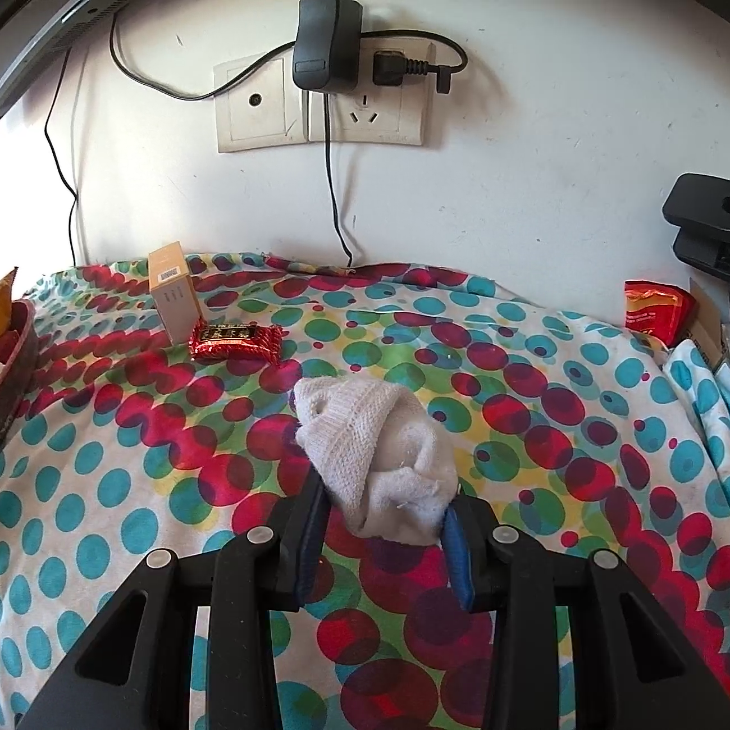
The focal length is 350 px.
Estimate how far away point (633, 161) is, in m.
0.165
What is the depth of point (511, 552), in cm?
6.9
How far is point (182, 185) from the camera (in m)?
0.250
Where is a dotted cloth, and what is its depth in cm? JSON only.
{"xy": [101, 506], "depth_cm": 12.9}
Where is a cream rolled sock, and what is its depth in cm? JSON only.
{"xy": [377, 466], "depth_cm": 10.1}
